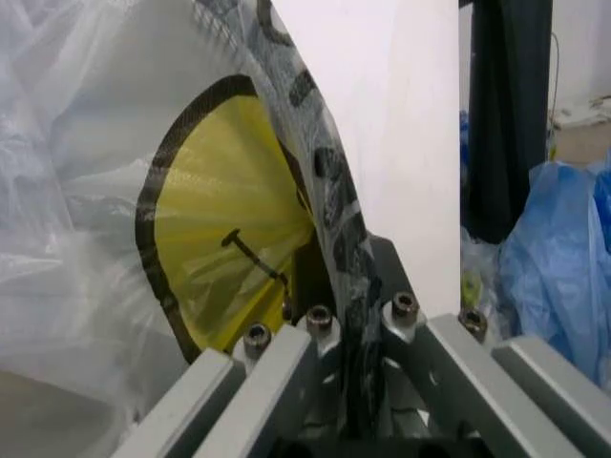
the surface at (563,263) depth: 20 in
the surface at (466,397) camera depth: 3 in
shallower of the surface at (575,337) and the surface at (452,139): The surface at (452,139)
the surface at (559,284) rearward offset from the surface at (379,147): 6 in
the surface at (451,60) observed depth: 14 in
